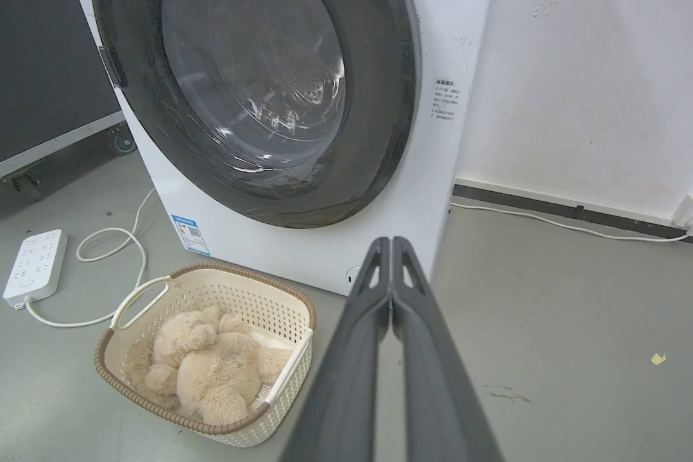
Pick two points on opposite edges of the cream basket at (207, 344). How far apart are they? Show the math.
Actual size ≈ 25.7 cm
Edge pixels: (174, 423), (241, 268)
Size in the image = √((241 - 174)² + (423 - 268)²) = 169 px
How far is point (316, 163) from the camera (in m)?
0.487
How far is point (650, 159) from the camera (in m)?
0.824
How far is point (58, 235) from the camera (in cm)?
80.4
